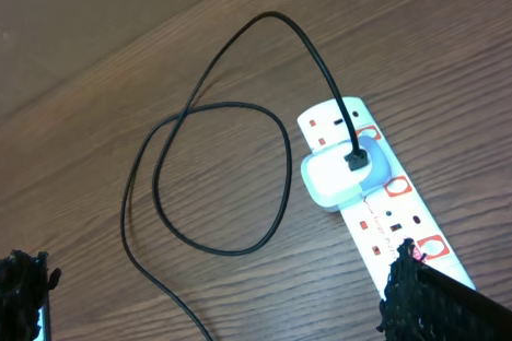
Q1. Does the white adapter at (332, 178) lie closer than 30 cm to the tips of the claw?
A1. Yes

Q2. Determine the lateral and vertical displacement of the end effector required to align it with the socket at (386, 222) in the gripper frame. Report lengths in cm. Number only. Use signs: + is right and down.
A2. +13.9, +11.2

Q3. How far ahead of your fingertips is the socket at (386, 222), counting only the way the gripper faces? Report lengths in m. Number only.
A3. 0.170

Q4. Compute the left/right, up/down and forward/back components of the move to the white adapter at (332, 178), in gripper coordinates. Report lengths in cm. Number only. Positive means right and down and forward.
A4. +9.3, +7.8, +18.5

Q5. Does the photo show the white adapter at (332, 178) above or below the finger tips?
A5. Above

